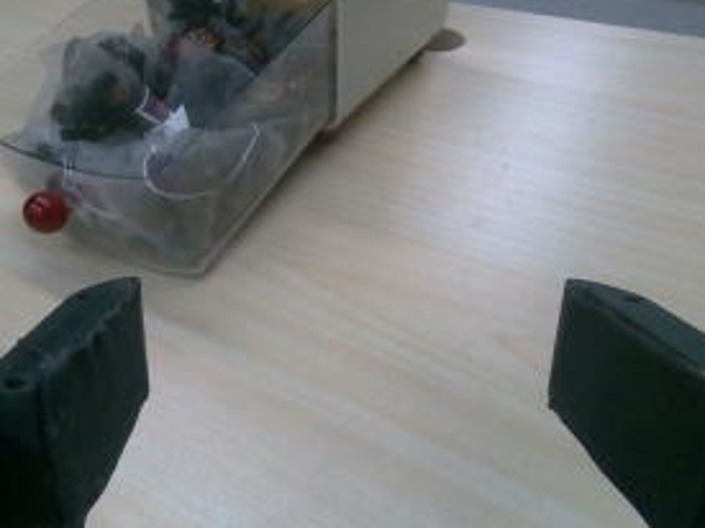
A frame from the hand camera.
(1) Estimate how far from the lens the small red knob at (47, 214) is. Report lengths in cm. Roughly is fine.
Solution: 21 cm
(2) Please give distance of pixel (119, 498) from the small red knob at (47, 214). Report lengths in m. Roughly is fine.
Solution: 0.12 m
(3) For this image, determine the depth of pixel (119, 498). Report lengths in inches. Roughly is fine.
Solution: 7 in
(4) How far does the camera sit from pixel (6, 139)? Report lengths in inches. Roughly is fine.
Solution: 9 in
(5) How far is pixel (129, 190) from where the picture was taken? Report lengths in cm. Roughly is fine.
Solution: 20 cm
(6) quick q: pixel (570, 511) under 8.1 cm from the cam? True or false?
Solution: false
